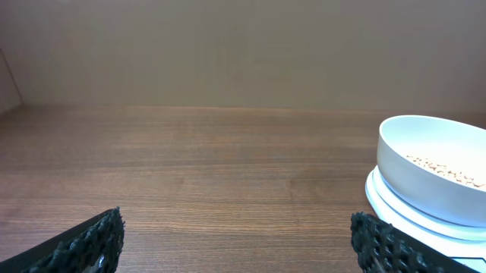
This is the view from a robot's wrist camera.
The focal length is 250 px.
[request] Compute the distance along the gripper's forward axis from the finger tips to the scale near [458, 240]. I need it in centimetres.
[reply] Something like 11.8cm.
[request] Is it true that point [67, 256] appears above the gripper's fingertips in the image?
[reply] No.
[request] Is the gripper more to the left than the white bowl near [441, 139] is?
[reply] Yes
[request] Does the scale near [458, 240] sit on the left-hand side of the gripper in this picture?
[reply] No
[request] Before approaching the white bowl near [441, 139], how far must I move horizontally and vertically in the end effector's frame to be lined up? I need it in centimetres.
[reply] Move 28.4cm to the right and 8.6cm down.
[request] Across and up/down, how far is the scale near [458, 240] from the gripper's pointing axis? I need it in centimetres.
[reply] Go 23.3cm to the right and 14.5cm down.
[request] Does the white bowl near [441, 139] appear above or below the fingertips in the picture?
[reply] The white bowl near [441, 139] appears above the fingertips in the picture.
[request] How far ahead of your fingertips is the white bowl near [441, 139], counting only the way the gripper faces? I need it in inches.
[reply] Approximately 9.6in.
